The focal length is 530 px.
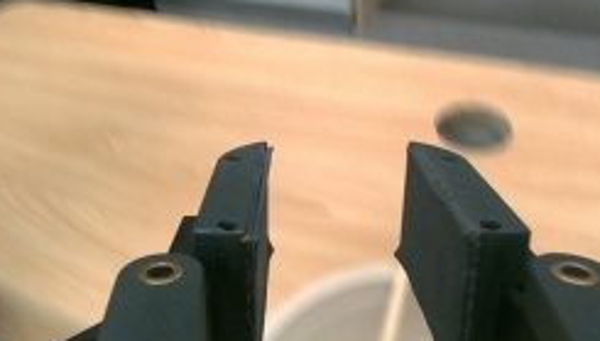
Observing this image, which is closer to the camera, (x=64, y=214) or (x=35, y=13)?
(x=64, y=214)

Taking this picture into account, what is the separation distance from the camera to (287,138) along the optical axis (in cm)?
37.9

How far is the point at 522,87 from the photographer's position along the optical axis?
0.392 meters

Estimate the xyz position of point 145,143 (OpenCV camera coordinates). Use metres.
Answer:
(-0.115, -0.020, 0.395)

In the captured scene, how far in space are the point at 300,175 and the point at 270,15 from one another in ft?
4.961

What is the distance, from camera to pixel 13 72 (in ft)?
1.645

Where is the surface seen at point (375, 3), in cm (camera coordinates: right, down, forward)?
(24.8, -54.6, 172.7)

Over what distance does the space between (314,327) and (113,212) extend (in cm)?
18.1

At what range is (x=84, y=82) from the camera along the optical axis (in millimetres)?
472

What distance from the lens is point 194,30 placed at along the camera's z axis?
1.701ft

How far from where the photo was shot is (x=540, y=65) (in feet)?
4.718

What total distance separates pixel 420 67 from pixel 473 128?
0.277 feet

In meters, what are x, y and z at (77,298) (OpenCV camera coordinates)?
(-0.125, 0.071, 0.299)

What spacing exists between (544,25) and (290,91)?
1.420 meters

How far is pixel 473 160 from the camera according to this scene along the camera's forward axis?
0.343 meters

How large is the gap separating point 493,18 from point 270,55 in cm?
138.0

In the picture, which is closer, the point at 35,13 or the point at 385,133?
the point at 385,133

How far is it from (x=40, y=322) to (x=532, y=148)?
31.1 centimetres

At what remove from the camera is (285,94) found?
0.420 meters

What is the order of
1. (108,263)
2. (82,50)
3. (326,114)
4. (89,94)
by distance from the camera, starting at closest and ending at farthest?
1. (108,263)
2. (326,114)
3. (89,94)
4. (82,50)

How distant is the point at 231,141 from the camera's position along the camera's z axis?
1.264 ft

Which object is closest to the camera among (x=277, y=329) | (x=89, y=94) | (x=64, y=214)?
(x=277, y=329)
